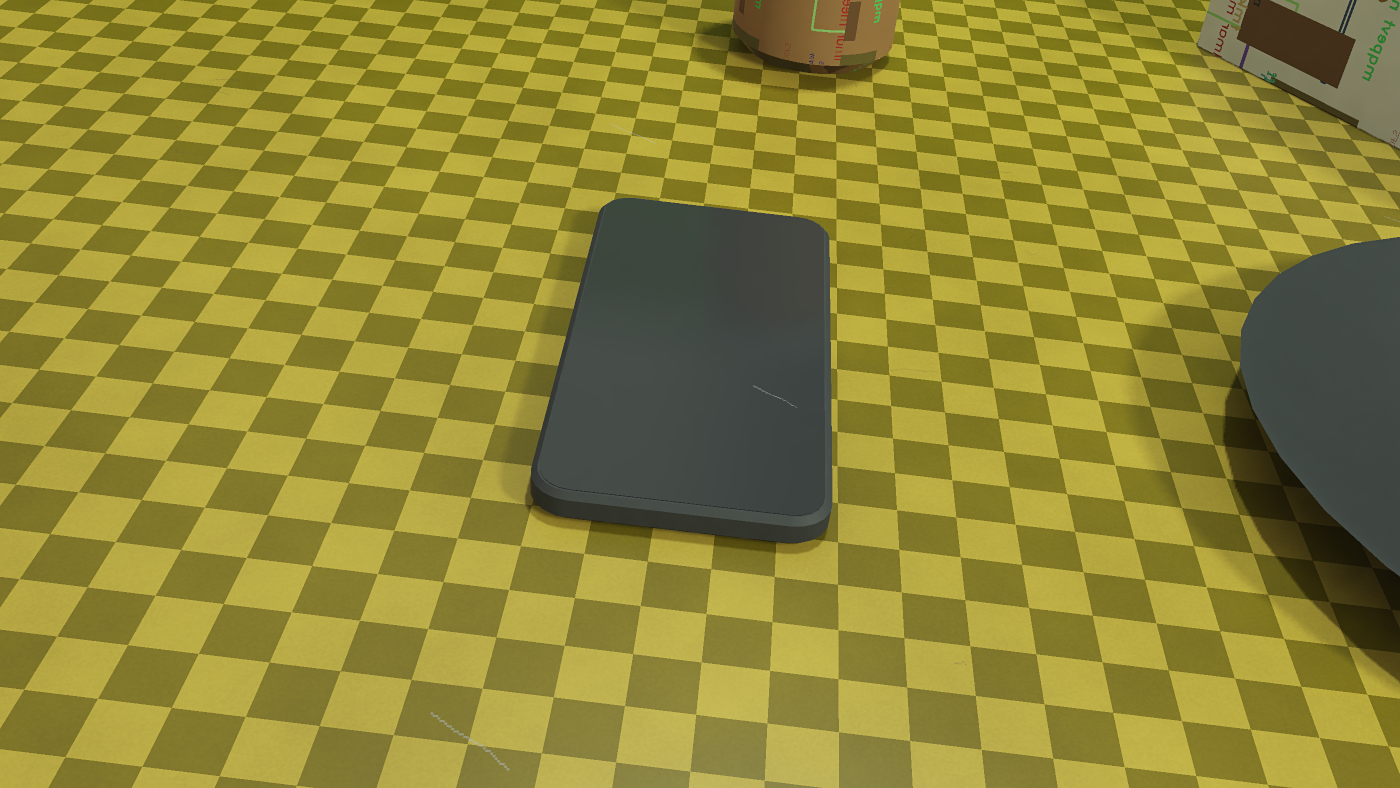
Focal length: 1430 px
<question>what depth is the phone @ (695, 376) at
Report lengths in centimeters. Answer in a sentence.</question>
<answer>It's 36.7 cm away.</answer>
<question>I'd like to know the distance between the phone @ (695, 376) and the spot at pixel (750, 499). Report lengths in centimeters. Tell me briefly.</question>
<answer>Roughly 4.9 cm in a straight line.</answer>
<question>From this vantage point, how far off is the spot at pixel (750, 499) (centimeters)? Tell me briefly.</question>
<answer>About 32.9 cm.</answer>
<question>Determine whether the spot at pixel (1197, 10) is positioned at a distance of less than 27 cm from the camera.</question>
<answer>No</answer>
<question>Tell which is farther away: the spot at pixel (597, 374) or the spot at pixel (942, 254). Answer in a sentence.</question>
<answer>The spot at pixel (942, 254) lies farther out.</answer>
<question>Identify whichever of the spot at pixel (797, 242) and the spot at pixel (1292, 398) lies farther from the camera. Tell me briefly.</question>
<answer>Looks like the spot at pixel (797, 242).</answer>
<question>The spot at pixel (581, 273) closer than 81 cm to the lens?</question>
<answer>Yes</answer>
